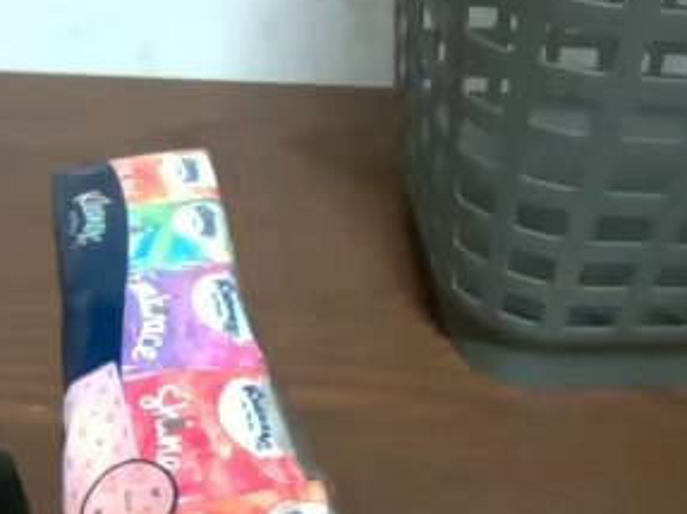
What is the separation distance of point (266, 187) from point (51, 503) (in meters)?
0.237

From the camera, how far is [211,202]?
342mm

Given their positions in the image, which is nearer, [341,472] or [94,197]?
[341,472]

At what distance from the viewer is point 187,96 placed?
0.574m

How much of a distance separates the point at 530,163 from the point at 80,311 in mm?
167

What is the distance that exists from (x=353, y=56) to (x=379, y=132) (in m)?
0.086

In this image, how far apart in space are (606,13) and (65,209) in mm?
232

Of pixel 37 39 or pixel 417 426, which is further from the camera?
pixel 37 39

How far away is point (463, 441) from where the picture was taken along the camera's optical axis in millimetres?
317

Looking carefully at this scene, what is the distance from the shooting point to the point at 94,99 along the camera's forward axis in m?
0.563

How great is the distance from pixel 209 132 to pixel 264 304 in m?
0.189

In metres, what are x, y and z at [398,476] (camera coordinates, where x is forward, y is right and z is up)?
(0.301, 0.022, -0.084)

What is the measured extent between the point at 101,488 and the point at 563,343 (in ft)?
0.664

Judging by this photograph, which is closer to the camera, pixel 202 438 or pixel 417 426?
pixel 202 438

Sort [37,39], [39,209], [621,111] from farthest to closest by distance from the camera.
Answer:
[37,39]
[39,209]
[621,111]

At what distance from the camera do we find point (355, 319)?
1.235 feet

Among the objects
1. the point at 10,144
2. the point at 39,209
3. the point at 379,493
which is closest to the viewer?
the point at 379,493

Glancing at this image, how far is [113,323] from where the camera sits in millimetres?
274

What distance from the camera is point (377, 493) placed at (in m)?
0.294

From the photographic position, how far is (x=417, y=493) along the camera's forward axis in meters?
0.295

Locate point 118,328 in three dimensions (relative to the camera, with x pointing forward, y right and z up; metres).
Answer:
(0.273, -0.076, -0.024)

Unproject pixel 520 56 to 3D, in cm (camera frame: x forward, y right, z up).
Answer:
(23.6, 5.5, 6.3)

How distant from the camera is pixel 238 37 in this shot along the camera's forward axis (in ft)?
1.913
